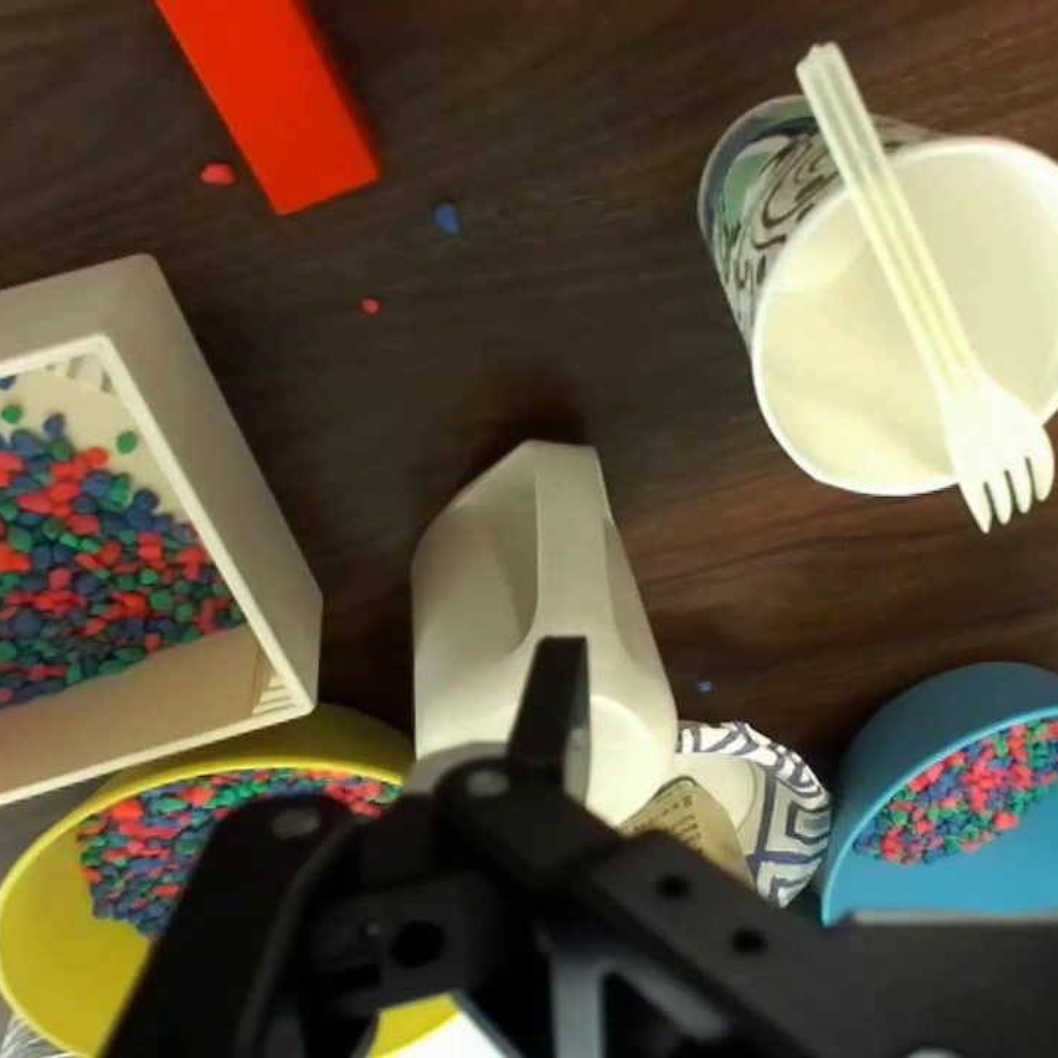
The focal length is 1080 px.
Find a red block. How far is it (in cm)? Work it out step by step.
Pixel: (253, 46)
Edge pixels: (221, 115), (328, 57)
Span in pixels = √((328 - 221)² + (115 - 57)²) = 122 px
True span ≈ 3.0 cm
Distance = focal length × true span / span in pixels = 1080 × 3.0 / 122 = 26.6 cm
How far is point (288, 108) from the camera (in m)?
0.27
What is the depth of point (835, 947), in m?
0.08
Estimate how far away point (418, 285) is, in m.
0.34
